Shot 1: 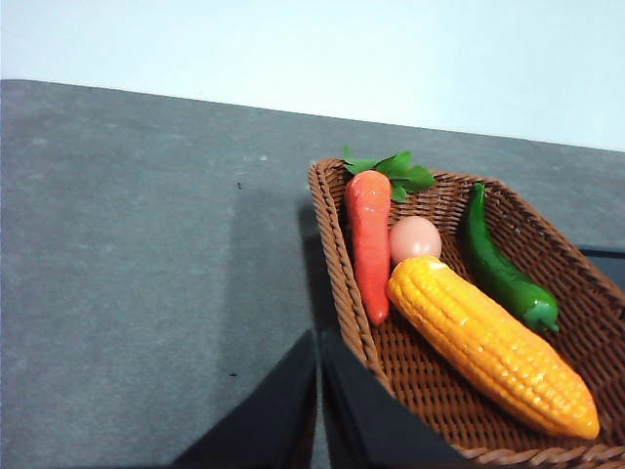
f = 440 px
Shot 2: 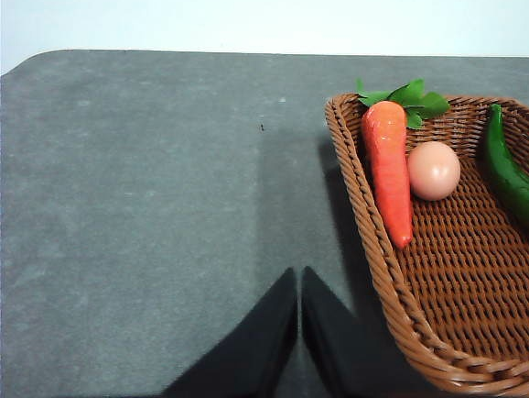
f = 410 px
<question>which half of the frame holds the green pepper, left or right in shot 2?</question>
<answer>right</answer>
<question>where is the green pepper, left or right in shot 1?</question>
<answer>right</answer>
